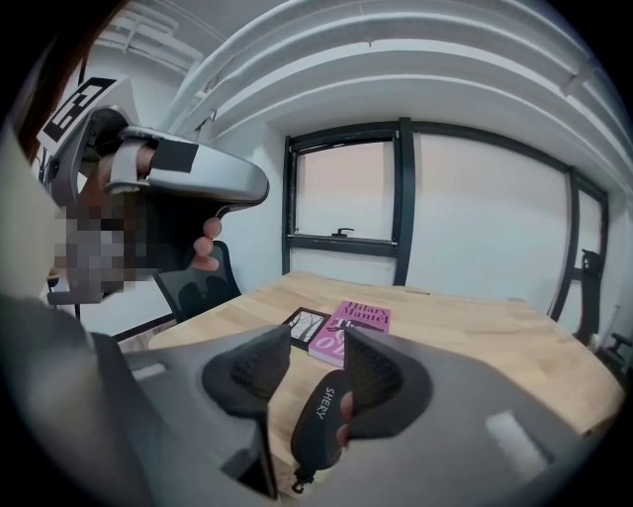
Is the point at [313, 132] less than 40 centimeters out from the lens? No
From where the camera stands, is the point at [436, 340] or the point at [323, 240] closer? point at [436, 340]
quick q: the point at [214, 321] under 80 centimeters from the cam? Yes
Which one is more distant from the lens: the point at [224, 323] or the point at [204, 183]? point at [224, 323]
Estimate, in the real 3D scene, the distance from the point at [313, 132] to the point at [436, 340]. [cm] 144
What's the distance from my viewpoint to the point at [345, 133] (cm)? 91
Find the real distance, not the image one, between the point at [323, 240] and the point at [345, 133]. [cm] 83
